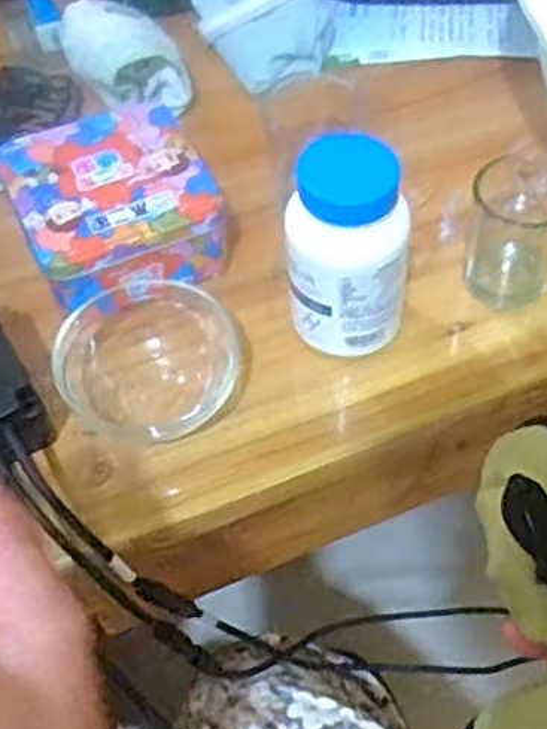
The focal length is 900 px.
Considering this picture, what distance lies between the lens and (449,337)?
0.490 metres

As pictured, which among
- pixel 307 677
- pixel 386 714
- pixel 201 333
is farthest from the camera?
pixel 386 714

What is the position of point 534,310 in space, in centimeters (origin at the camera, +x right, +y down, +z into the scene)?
(14.6, -3.0, 49.6)

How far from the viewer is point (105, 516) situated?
1.439 ft

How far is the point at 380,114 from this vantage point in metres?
0.610

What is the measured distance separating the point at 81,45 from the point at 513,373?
1.095ft

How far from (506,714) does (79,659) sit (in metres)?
0.189

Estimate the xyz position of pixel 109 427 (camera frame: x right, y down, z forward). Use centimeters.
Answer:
(-8.1, 3.2, 46.4)

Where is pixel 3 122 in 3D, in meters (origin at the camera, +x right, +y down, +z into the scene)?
(-0.168, -0.151, 0.596)

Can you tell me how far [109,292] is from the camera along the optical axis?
19.19 inches

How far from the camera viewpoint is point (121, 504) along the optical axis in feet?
1.454

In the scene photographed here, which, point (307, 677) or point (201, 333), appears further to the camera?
point (307, 677)

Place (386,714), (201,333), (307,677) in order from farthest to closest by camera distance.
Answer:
1. (386,714)
2. (307,677)
3. (201,333)

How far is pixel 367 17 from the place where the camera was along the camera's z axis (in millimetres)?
644

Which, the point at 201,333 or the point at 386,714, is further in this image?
the point at 386,714

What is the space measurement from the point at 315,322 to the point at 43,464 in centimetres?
15.3

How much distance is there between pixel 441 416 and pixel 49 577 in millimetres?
251

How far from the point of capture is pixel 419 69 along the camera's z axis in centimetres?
62.9

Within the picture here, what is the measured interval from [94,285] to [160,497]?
121mm

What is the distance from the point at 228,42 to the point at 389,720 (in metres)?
0.500

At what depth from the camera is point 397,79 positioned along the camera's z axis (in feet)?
2.051

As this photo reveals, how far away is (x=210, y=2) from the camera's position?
0.628 metres
